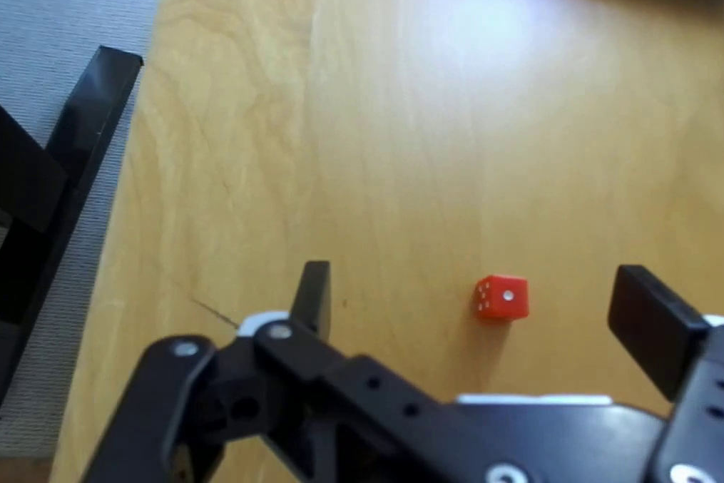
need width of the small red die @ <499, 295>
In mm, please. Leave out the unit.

20

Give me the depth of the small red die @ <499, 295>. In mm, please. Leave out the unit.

195

